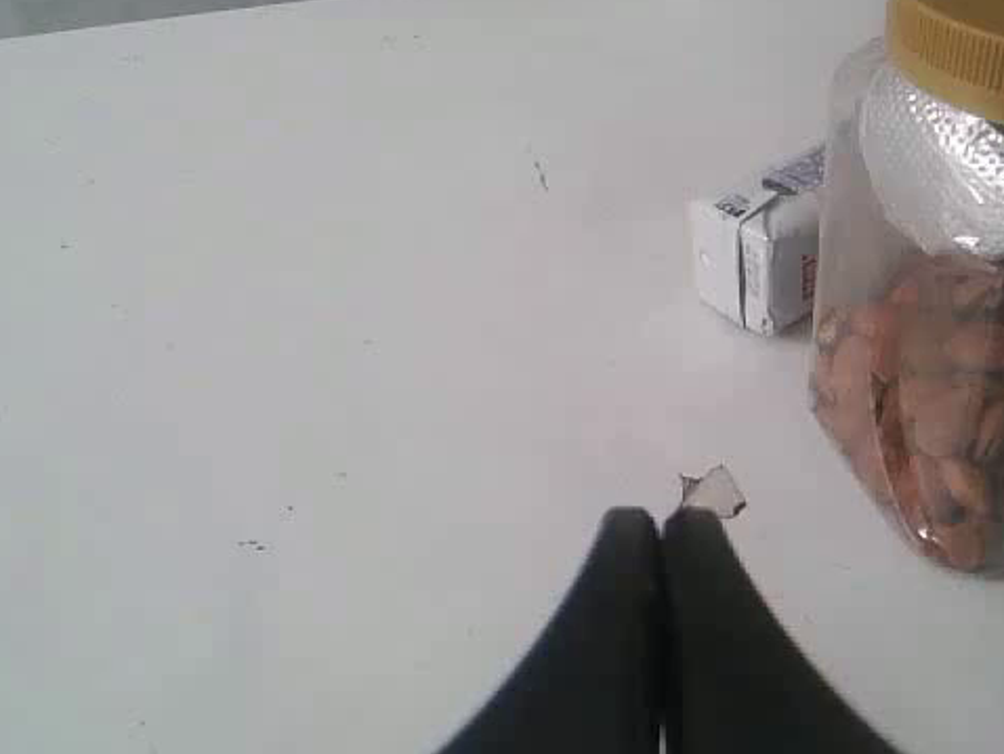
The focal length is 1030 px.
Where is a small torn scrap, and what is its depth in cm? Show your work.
Pixel: (715, 492)
Edges: (681, 491), (742, 491)
Size in pixels = 742 - 681 = 61 px
Real size: about 1.9 cm
Distance = focal length * real size / size in pixels = 1030 * 1.9 / 61 = 32.1 cm
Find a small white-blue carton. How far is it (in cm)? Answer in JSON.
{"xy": [759, 253], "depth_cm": 35.2}
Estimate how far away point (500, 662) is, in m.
0.274
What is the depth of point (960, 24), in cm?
20.7
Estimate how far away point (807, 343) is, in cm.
38.0
